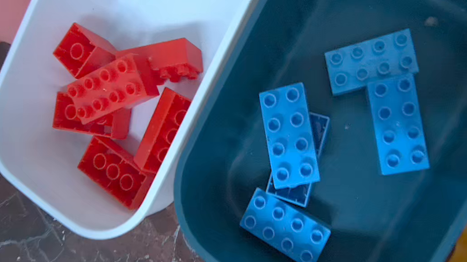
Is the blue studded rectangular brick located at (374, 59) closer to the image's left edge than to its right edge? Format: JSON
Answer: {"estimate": "no"}
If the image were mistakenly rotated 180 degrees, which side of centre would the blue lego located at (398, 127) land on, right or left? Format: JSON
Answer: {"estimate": "left"}
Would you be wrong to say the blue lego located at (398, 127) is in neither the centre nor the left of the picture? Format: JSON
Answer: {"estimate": "no"}
